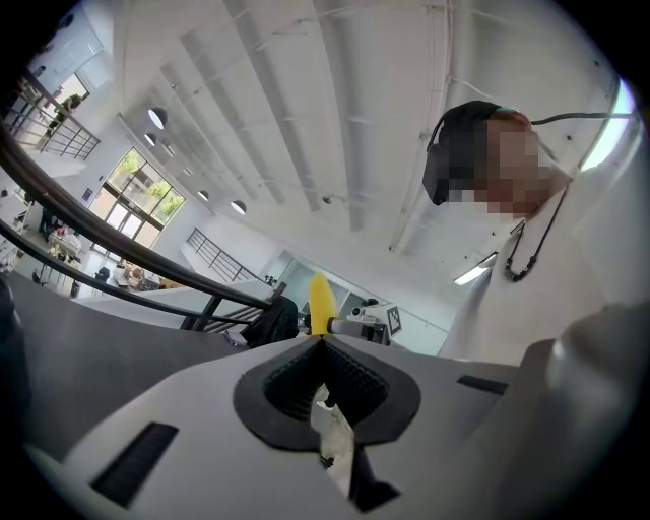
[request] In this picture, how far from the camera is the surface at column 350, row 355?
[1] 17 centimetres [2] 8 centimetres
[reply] 2
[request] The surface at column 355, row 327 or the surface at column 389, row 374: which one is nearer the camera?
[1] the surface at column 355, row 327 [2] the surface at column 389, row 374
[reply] 2
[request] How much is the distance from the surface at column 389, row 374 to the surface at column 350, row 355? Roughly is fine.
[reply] 3 centimetres
